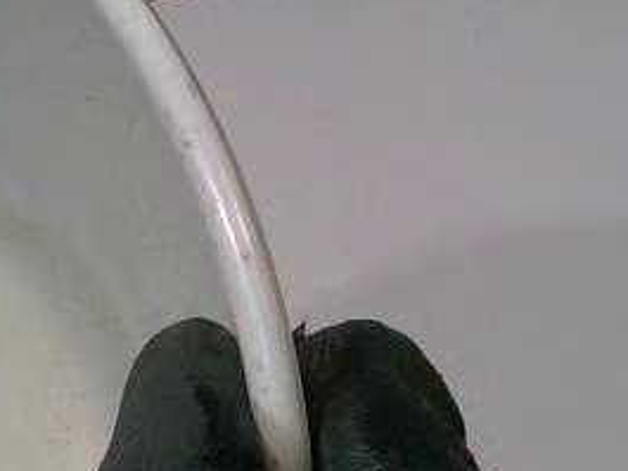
Prompt: Give me the depth of the surface at (x=503, y=145). Answer in a sentence.
Response: The camera is separated from the surface at (x=503, y=145) by 15in.

Prompt: the surface at (x=157, y=117) or the surface at (x=373, y=157) nearer to camera
Answer in a sentence.
Response: Looking at the surface at (x=157, y=117) and the surface at (x=373, y=157), the camera sits closer to the surface at (x=157, y=117).

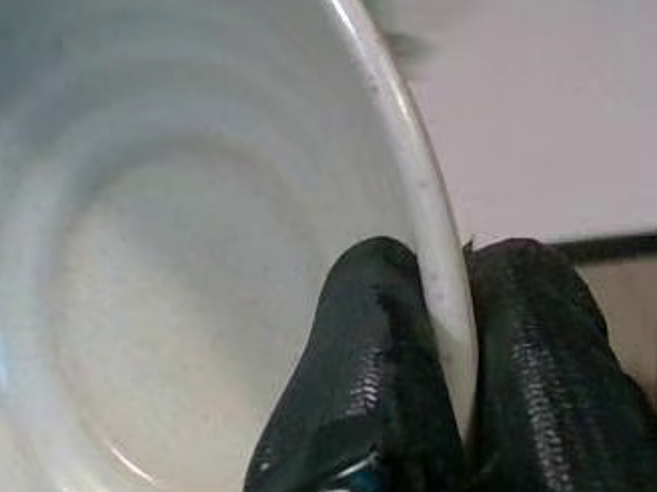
Prompt: Give me the depth of the surface at (x=585, y=357). Answer in a sentence.
Response: The camera is separated from the surface at (x=585, y=357) by 3in.

Prompt: the surface at (x=107, y=367) or the surface at (x=455, y=329) nearer to camera
Answer in a sentence.
Response: Looking at the surface at (x=107, y=367) and the surface at (x=455, y=329), the camera sits closer to the surface at (x=455, y=329).

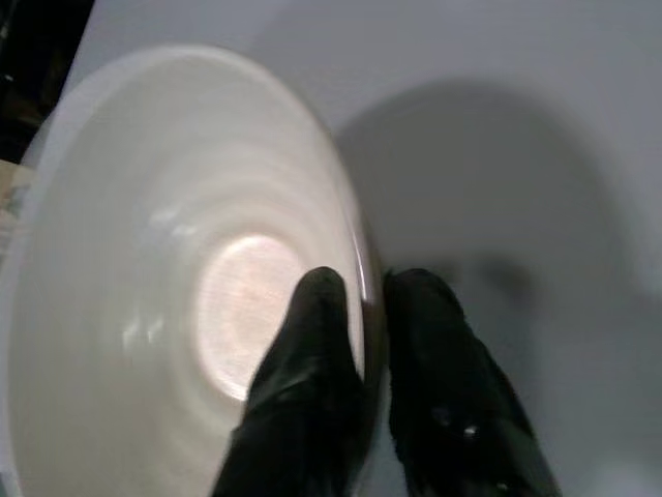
Prompt: Give me the depth of the surface at (x=158, y=242). Answer in a sentence.
Response: The camera is separated from the surface at (x=158, y=242) by 6in.

Prompt: the surface at (x=146, y=327) or the surface at (x=162, y=61) nearer to camera
Answer in a sentence.
Response: Looking at the surface at (x=146, y=327) and the surface at (x=162, y=61), the camera sits closer to the surface at (x=162, y=61).

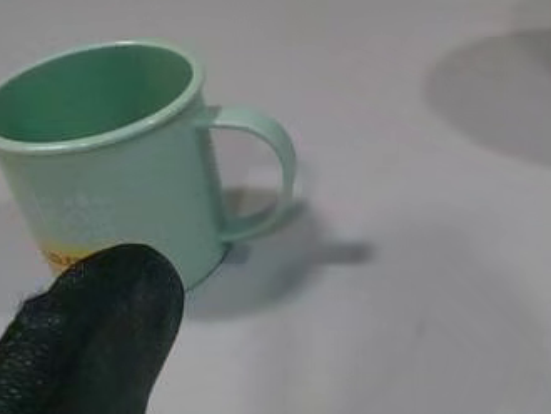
Prompt: Give me the depth of the surface at (x=32, y=116). Answer in a sentence.
Response: The camera is separated from the surface at (x=32, y=116) by 11in.

Prompt: the surface at (x=371, y=134) or the surface at (x=60, y=152) nearer to camera
Answer in a sentence.
Response: Looking at the surface at (x=371, y=134) and the surface at (x=60, y=152), the camera sits closer to the surface at (x=60, y=152).

